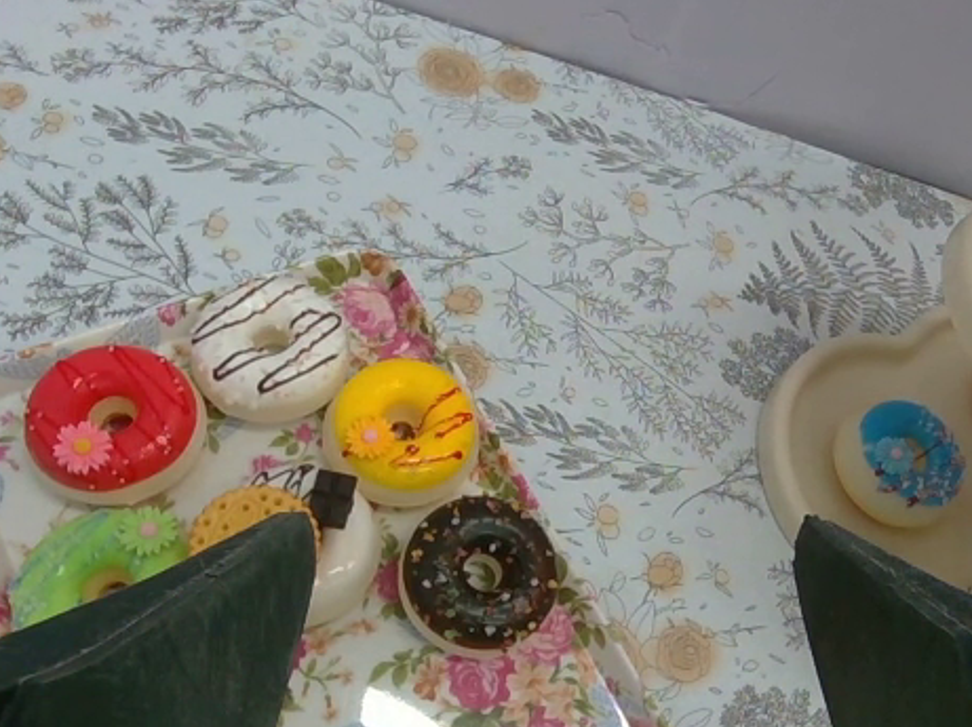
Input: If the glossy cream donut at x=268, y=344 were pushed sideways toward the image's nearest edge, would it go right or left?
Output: Left
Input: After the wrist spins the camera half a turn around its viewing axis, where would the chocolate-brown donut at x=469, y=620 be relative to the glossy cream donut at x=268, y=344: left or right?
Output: Left
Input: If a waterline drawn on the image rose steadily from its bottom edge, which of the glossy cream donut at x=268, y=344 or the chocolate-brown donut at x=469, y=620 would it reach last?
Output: The glossy cream donut
